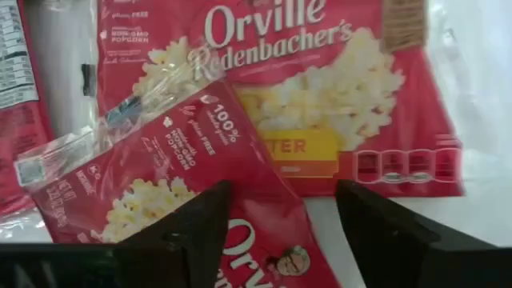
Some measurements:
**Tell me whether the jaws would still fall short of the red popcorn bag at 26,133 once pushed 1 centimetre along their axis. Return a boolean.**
true

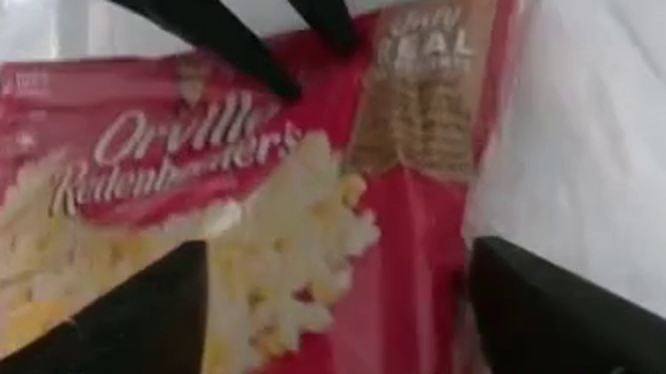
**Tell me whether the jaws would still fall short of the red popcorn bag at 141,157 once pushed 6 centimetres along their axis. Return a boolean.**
false

